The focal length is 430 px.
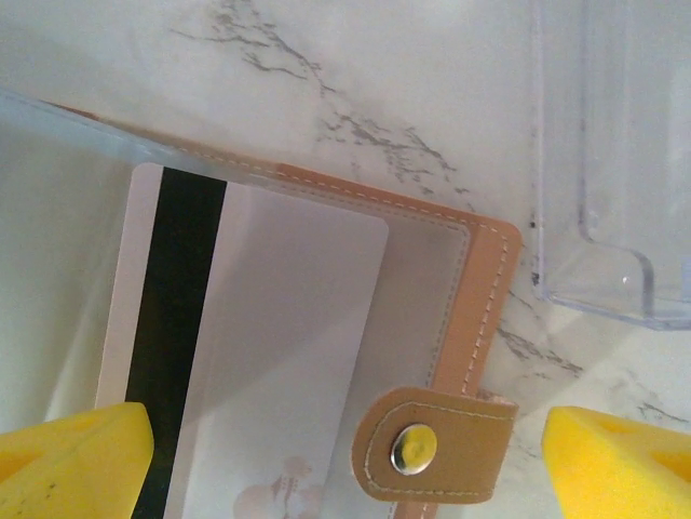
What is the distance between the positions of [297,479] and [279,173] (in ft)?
0.234

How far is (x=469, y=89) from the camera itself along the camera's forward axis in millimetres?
101

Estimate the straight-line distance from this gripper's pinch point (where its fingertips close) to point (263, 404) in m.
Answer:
0.019

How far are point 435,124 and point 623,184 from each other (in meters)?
0.049

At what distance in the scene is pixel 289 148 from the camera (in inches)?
3.96

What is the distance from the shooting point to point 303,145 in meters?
0.101

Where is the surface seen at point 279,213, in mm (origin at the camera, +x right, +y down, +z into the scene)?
(-14, -10, 88)

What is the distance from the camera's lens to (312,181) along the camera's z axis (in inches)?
3.79

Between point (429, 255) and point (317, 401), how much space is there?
42 millimetres

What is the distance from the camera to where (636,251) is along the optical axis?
10.5cm

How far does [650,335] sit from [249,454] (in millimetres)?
104

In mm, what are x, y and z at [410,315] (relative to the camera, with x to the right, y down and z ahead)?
(15, 12, 100)

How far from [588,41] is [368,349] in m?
0.090

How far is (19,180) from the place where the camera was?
0.311 ft

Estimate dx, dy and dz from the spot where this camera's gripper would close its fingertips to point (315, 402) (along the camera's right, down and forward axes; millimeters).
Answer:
(-7, -4, 3)

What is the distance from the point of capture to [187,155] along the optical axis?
0.319 feet

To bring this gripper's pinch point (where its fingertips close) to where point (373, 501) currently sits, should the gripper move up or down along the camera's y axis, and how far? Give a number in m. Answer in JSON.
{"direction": "down", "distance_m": 0.023}

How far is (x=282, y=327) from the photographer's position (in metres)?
0.092

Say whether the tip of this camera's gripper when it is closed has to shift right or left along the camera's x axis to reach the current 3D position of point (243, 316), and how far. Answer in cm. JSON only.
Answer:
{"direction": "left", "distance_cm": 2.2}

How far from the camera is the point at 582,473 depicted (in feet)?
0.262

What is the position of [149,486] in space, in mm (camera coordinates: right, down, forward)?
(-44, 50, 95)
